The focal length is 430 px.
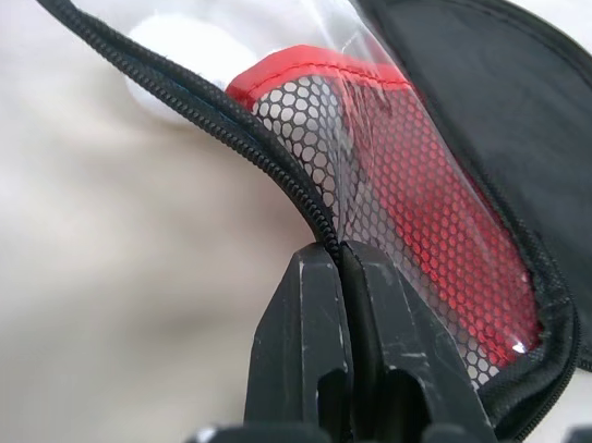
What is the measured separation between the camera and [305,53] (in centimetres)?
11.4

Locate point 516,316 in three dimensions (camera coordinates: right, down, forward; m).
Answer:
(0.068, 0.029, 0.130)

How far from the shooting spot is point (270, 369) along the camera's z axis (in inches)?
2.41

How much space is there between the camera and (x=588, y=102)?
0.226 metres

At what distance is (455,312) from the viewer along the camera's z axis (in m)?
0.126

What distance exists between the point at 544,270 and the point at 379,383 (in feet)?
0.365

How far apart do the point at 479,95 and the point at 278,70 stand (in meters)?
0.146

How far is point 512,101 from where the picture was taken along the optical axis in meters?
0.220

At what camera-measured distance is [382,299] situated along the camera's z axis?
2.76 inches

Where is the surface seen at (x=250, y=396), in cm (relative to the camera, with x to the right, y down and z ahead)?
(-0.6, 2.4, 5.9)

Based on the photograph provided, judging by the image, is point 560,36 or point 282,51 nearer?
point 282,51

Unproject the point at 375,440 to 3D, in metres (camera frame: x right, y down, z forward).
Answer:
(0.012, 0.033, 0.064)

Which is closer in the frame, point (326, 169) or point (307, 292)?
point (307, 292)

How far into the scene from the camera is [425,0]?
9.30 inches

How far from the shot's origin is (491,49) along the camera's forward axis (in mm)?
231

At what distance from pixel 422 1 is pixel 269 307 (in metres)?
0.226

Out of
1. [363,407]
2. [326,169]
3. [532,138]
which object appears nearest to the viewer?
[363,407]

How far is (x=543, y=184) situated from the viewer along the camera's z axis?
0.199m

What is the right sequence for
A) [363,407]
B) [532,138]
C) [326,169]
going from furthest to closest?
[532,138]
[326,169]
[363,407]

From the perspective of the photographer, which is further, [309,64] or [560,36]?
[560,36]

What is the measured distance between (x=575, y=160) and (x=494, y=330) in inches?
5.18

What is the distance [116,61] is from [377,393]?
75mm
